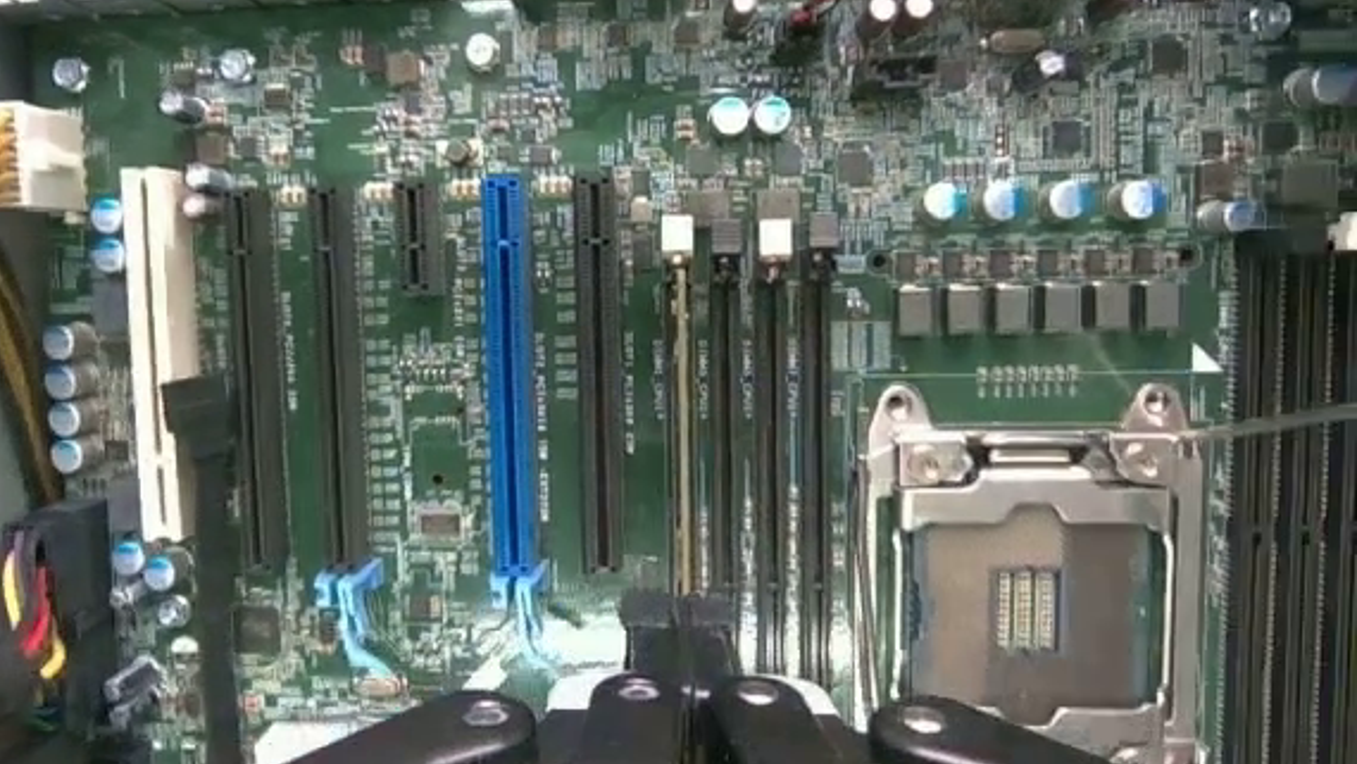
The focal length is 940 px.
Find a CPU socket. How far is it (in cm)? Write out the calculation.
Position in the image: (1034, 589)
Opposite edges: (872, 583), (1201, 583)
Size in the image = 1201 − 872 = 329 px
Actual size ≈ 7.3 cm
Depth = focal length × actual size / size in the image = 940 × 7.3 / 329 = 20.9 cm
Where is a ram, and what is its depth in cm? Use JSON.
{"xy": [679, 422], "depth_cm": 21.7}
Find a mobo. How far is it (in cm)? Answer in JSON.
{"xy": [429, 467], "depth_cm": 22.5}
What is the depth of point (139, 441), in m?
0.215
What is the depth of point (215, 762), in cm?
23.0
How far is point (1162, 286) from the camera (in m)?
0.200
